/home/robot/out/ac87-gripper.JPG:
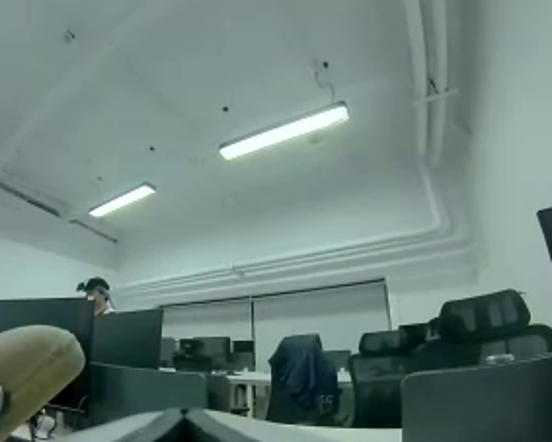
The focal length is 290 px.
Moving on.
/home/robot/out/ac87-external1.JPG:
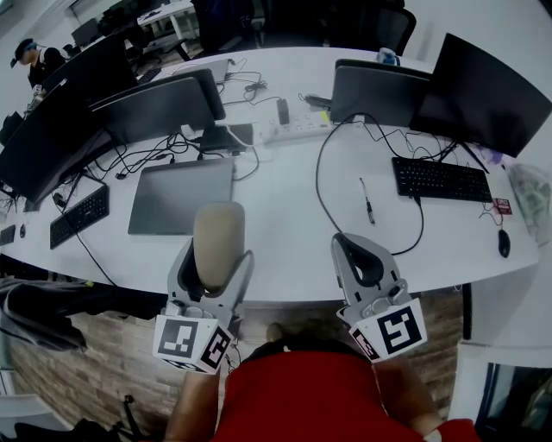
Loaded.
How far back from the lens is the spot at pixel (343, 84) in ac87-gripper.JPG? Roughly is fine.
288 cm

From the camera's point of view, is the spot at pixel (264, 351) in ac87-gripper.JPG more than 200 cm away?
yes

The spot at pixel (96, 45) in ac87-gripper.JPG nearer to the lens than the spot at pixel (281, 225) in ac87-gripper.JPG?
yes

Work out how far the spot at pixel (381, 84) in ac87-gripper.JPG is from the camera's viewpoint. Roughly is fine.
282 cm

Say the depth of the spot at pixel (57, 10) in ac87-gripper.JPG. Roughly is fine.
170 cm

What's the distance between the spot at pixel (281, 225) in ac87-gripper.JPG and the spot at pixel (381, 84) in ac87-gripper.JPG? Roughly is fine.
198 cm

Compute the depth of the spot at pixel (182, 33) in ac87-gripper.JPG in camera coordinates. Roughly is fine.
219 cm

